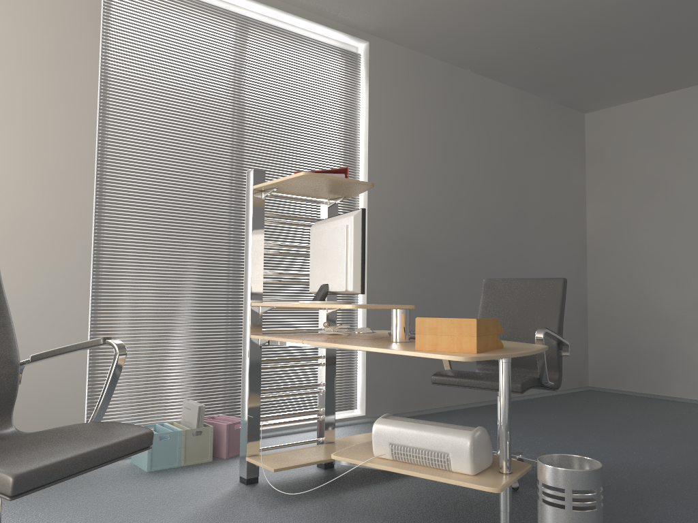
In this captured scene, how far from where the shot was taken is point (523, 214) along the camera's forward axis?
586cm

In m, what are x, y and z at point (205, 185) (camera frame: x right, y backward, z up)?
(-0.92, -3.88, 0.49)

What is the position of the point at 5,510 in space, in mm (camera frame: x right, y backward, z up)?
(-1454, -2561, -1056)

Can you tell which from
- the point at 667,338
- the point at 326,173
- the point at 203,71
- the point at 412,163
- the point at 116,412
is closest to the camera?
the point at 326,173

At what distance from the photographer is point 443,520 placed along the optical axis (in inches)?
98.6

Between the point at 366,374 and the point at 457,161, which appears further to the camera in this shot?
the point at 457,161

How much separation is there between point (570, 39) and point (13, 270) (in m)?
4.25

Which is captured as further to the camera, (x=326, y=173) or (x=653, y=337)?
(x=653, y=337)

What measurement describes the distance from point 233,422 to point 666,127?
5.02 meters

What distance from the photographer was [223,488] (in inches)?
114

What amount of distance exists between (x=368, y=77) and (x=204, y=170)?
5.26 feet

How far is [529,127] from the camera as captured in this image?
19.7 ft

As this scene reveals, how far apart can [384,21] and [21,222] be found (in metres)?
2.87

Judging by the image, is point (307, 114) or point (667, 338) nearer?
point (307, 114)

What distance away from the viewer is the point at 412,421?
2.38m

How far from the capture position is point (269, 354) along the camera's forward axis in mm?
4119

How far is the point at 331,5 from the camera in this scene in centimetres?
428

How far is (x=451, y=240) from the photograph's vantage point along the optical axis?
521 centimetres

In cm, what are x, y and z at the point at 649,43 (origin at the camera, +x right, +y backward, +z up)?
(240, -484, 174)

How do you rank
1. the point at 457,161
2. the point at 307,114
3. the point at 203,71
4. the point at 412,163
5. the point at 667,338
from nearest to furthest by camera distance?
the point at 203,71 < the point at 307,114 < the point at 412,163 < the point at 457,161 < the point at 667,338

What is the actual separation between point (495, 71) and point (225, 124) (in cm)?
272

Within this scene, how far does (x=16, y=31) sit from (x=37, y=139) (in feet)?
1.86

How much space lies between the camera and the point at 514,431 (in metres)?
4.27
